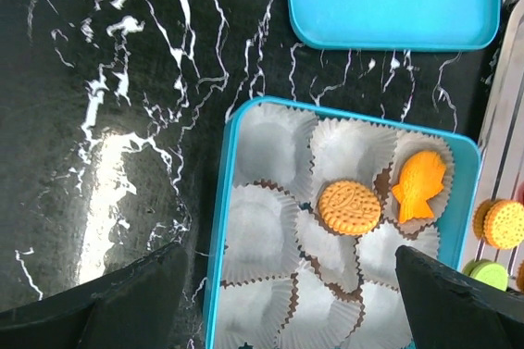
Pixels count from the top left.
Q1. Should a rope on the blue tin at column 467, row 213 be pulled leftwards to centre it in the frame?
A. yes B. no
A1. A. yes

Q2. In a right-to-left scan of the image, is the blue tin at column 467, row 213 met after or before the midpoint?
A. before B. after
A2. A. before

